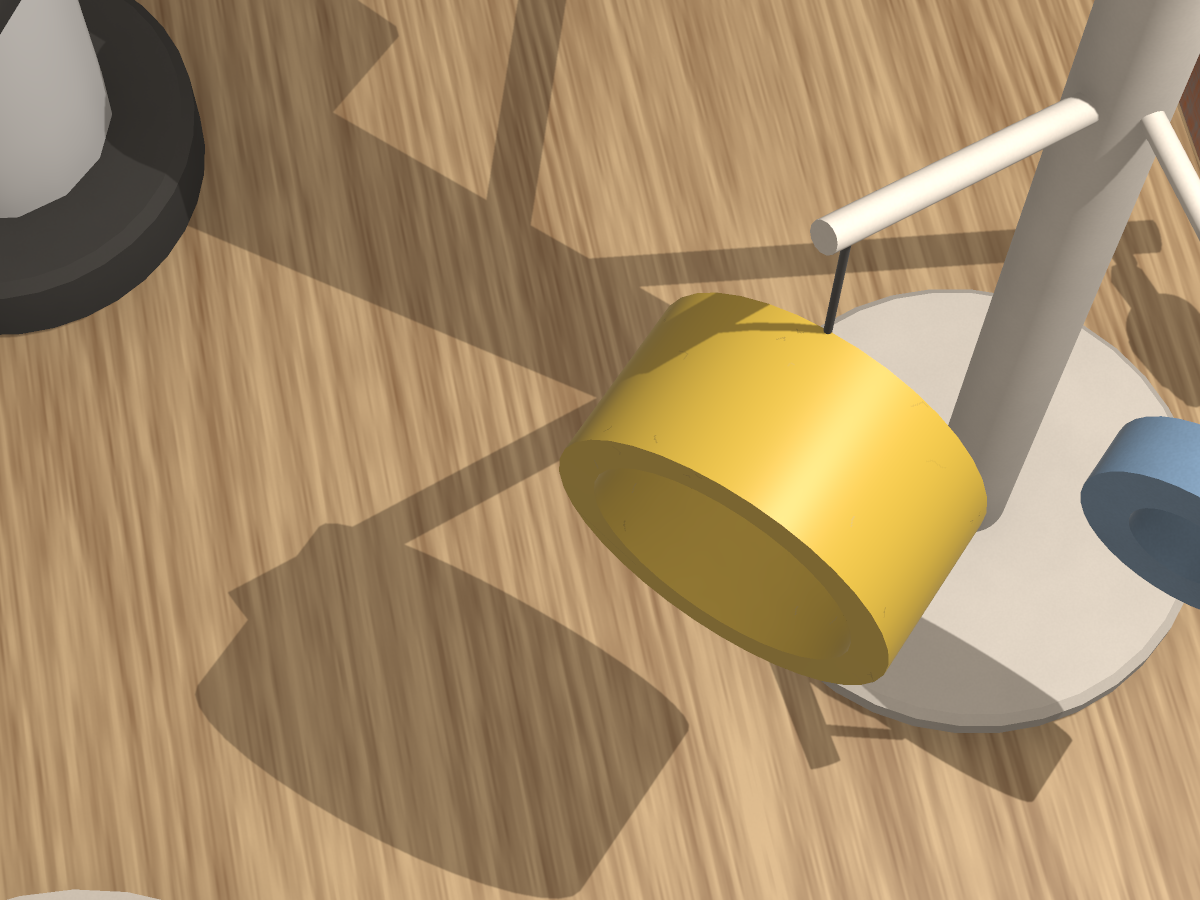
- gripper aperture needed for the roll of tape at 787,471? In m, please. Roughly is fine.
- 0.09m
